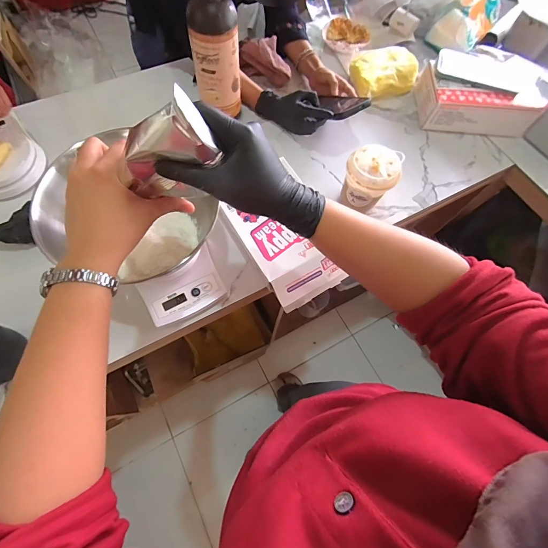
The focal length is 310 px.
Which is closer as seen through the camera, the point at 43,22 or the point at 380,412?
the point at 380,412

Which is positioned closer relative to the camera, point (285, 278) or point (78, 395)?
point (78, 395)

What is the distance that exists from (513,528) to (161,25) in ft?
3.517

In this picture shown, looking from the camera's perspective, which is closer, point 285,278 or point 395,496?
point 395,496

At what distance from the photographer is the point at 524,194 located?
0.655 m

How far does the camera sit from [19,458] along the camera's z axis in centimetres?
19.8

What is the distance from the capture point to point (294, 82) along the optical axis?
0.712 m

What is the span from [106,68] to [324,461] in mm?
2183

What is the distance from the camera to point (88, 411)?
0.756ft

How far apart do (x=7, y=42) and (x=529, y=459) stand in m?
2.266

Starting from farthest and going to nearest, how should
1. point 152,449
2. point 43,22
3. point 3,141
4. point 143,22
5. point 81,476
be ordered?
point 43,22 → point 152,449 → point 143,22 → point 3,141 → point 81,476

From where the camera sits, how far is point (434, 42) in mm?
740

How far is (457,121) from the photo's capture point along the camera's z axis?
2.114ft

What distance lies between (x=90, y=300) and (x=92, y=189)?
0.305 ft

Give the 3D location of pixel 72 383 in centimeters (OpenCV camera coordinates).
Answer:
(-14.7, 7.9, 22.5)

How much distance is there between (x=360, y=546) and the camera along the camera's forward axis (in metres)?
0.187

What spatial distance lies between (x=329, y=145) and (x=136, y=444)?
1.157 metres

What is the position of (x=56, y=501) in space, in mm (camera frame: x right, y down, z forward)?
(-139, 145, 200)

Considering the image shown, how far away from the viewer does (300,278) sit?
0.486 metres

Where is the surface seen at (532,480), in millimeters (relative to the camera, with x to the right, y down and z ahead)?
(127, 101, 162)

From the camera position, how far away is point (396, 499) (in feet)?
0.671

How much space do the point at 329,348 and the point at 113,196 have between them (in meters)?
1.167

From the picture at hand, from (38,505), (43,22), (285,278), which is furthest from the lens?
(43,22)
